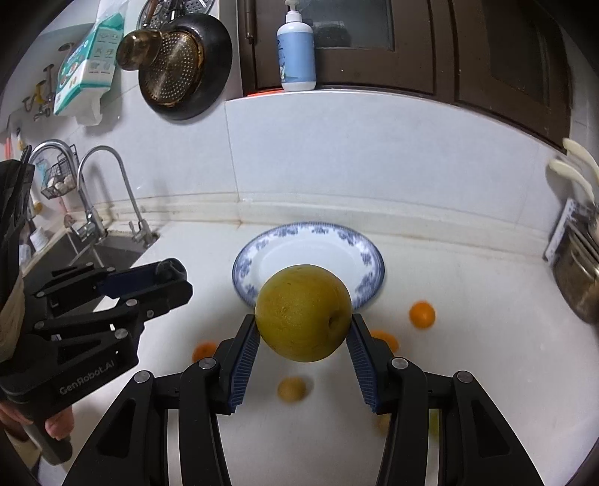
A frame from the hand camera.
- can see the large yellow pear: 1
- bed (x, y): no bed in this image
